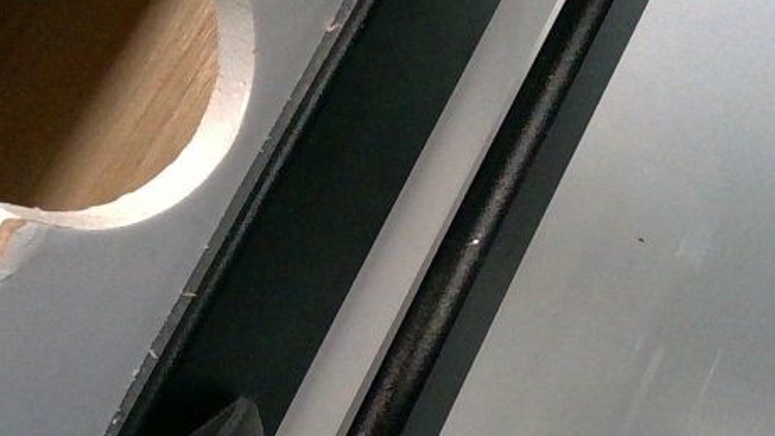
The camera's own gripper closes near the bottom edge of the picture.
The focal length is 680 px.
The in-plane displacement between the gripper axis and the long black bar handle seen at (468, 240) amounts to 0.3 inches left and 1.0 inches up.
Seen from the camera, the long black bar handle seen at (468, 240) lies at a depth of 4.0 inches.
